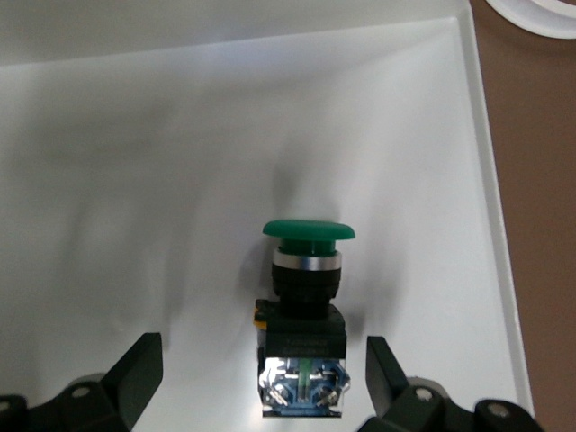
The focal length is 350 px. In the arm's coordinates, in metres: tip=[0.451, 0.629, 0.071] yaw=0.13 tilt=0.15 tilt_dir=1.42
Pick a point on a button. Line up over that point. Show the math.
Button: pixel (306, 305)
Where the gripper would land: (267, 344)
Error right in the image: about 0.016 m
Error up in the image: about 0.023 m
Image right, in the arm's axes = (cos(yaw), sin(yaw)) = (cos(0.13), sin(0.13)) = (0.992, 0.130)
Image up, in the arm's axes = (-sin(yaw), cos(yaw)) = (-0.130, 0.992)
Move = error right * image right + error up * image up = 0.016 * (0.992, 0.130) + 0.023 * (-0.130, 0.992) = (0.013, 0.025) m
Target = tip + move = (0.451, 0.629) + (0.013, 0.025) = (0.464, 0.654) m
Length of the move = sqrt(0.013^2 + 0.025^2) = 0.028 m
Lined up before the move (within 0.02 m)? 0.028 >= 0.02, so no
